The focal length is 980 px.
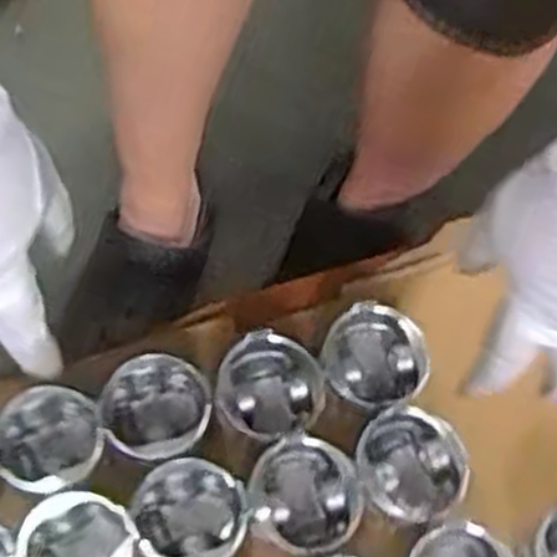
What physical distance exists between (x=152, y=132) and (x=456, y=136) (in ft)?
0.78

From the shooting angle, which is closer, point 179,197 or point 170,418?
point 170,418

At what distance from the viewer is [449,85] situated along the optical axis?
70.6 centimetres

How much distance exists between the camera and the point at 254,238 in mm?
955

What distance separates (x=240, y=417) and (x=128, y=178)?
26.4 centimetres

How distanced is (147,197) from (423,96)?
24.8 centimetres

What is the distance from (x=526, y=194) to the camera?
43.3cm

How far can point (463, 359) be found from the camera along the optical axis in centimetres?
71.3

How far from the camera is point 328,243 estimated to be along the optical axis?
1013 mm

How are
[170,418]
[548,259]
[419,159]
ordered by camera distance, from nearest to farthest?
[548,259] → [170,418] → [419,159]

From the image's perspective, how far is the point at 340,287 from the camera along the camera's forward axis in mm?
742

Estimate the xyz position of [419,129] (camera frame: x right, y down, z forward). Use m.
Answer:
(0.106, -0.114, 0.756)

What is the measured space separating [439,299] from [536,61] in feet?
0.59

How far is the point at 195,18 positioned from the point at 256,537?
1.215ft

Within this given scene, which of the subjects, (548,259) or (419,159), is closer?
(548,259)

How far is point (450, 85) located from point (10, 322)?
40.3cm

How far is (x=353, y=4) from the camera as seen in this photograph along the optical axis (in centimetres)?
93.4

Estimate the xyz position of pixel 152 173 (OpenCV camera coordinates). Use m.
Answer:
(-0.106, -0.088, 0.806)

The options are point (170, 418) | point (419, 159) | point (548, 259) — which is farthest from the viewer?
point (419, 159)

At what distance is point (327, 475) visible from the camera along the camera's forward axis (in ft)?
2.14

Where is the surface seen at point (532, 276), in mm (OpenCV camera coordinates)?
(111, -1, 443)

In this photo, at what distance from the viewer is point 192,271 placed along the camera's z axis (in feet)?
3.05
